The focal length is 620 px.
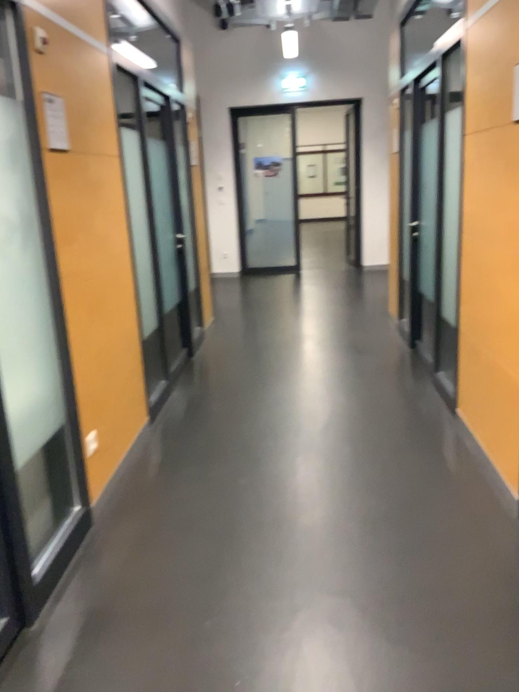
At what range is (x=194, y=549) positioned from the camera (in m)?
2.46

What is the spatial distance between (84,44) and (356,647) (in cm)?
267

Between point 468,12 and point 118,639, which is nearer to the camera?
point 118,639

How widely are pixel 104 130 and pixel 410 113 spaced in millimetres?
2471

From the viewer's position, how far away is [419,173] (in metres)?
4.12

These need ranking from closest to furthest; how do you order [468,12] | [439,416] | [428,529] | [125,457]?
[428,529], [468,12], [125,457], [439,416]

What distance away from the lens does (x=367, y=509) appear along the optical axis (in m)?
2.68

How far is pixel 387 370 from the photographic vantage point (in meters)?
4.48

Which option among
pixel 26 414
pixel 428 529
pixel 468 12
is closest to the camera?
pixel 26 414

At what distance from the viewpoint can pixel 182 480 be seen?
3037mm

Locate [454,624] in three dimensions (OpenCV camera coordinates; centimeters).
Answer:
(62, 88, 198)

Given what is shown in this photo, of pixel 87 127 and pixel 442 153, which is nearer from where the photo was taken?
pixel 87 127

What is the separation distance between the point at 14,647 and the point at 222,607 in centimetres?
68

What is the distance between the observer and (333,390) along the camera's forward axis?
13.7 ft

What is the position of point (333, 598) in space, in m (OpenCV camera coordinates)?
(0.25, 0.86, 2.12)

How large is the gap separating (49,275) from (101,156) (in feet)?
2.65

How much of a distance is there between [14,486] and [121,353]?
1.38 meters

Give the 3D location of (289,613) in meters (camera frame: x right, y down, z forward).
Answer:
(0.10, 0.89, 2.07)

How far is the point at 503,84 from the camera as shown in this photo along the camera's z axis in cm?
242

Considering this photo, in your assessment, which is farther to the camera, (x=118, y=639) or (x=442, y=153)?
(x=442, y=153)

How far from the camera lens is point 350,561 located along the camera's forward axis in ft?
7.63

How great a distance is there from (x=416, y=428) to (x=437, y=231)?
1260mm

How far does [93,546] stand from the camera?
2.53m
